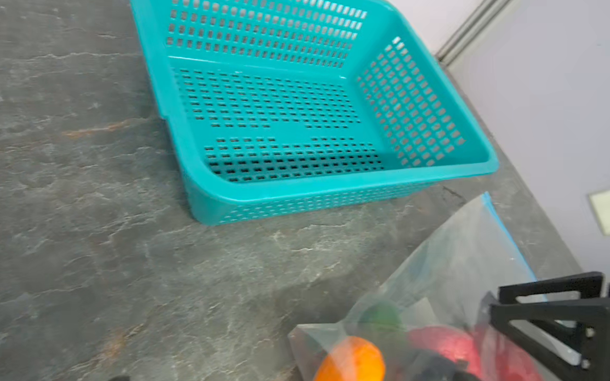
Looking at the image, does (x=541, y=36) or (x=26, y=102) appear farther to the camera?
(x=541, y=36)

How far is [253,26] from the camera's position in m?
0.405

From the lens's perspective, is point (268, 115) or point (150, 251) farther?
point (268, 115)

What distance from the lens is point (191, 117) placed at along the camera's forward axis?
353 mm

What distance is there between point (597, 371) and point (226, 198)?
10.47 inches

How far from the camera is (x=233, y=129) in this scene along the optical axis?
37.3 cm

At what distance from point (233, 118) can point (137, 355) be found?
0.773 feet

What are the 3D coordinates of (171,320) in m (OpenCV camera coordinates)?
(-0.099, 0.090, 0.252)

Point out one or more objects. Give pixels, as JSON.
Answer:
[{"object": "light-blue zipper", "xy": [505, 236]}, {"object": "bag", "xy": [456, 268]}]

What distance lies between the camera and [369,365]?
0.236 metres

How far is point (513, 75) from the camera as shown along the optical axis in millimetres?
713

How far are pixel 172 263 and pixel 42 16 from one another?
0.265m

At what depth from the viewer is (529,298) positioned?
354 millimetres

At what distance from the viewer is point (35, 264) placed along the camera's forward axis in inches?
8.96

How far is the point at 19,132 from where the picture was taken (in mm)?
265

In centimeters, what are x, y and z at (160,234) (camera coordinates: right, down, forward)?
(-11.9, 3.4, 28.0)

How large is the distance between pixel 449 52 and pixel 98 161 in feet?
2.461

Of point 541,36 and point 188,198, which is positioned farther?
point 541,36
